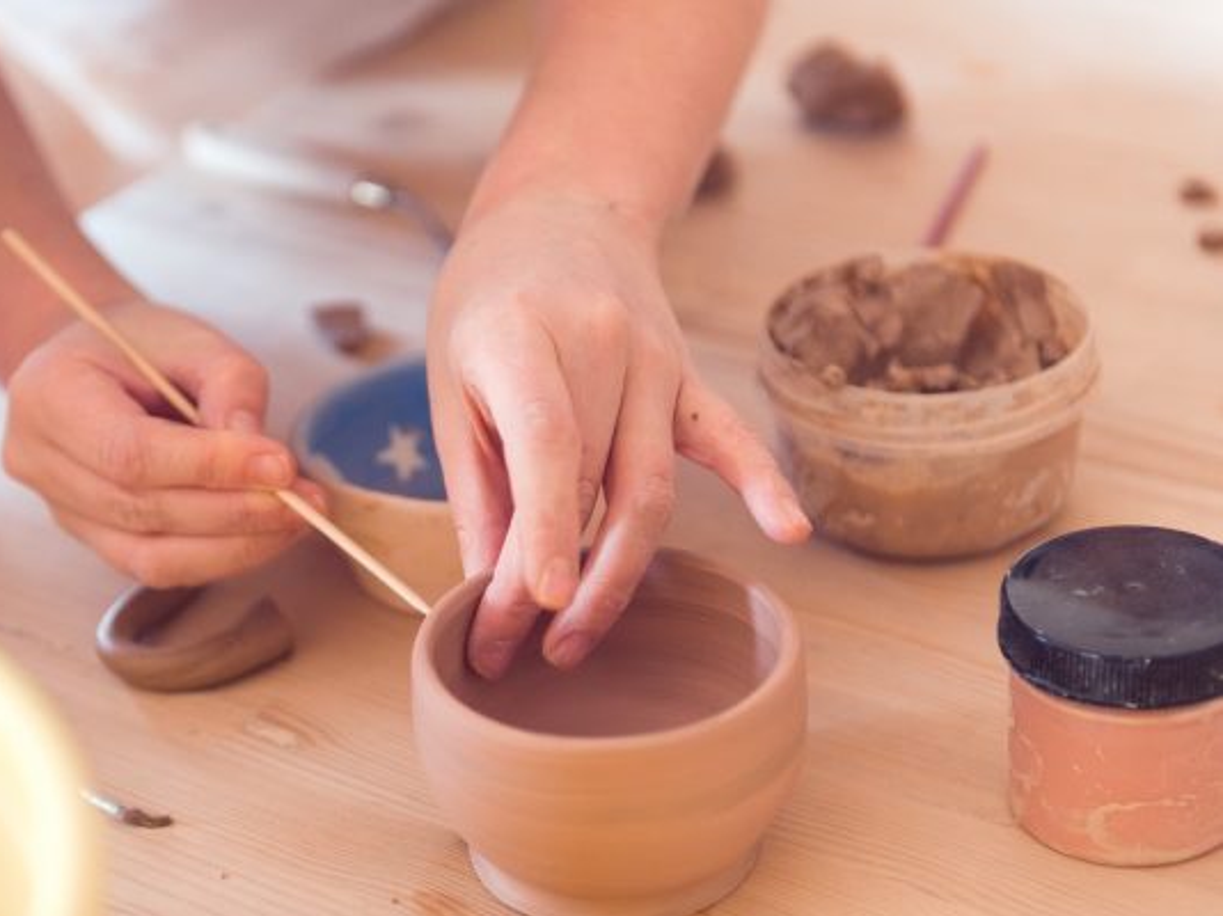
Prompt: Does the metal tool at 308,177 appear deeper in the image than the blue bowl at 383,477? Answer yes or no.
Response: yes

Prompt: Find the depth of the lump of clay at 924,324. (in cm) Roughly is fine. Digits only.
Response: 89

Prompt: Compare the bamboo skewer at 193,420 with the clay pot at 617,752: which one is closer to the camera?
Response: clay pot

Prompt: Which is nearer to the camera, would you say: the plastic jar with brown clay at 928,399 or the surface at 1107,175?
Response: plastic jar with brown clay at 928,399

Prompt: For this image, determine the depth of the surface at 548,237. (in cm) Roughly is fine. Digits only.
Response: 88

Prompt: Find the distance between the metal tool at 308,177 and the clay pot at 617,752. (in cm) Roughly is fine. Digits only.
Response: 45

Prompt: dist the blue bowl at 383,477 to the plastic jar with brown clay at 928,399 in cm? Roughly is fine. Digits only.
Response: 18

